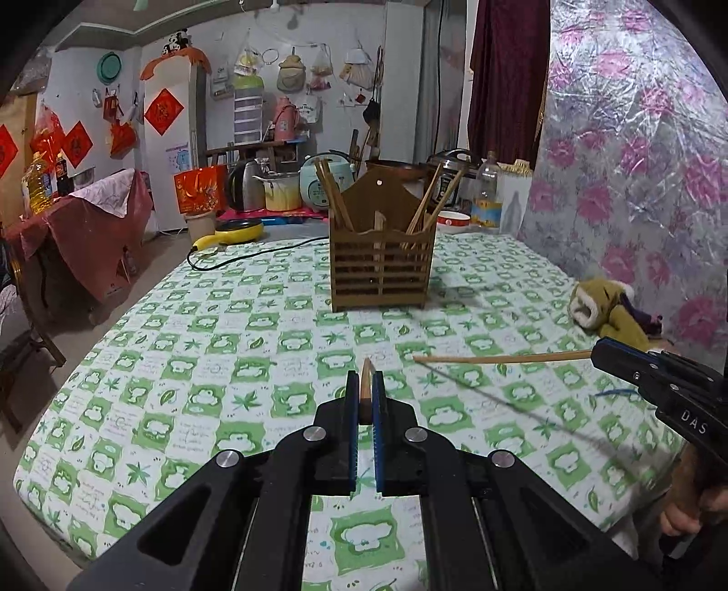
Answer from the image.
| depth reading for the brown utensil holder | 0.379 meters |
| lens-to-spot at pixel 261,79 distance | 1.528 meters |
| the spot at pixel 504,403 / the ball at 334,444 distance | no ball in view |
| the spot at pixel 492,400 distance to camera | 0.257 meters |
